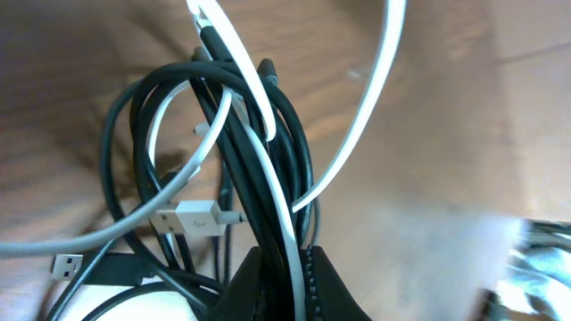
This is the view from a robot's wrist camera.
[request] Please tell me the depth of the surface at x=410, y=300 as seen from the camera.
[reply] 343 millimetres
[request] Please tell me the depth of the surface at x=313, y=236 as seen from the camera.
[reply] 247 millimetres
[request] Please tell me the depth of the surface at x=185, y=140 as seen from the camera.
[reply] 180 millimetres
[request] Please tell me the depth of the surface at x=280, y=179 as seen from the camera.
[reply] 89 millimetres
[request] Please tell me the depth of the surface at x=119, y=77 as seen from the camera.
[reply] 159 millimetres
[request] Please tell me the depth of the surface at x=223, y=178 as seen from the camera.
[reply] 195 millimetres
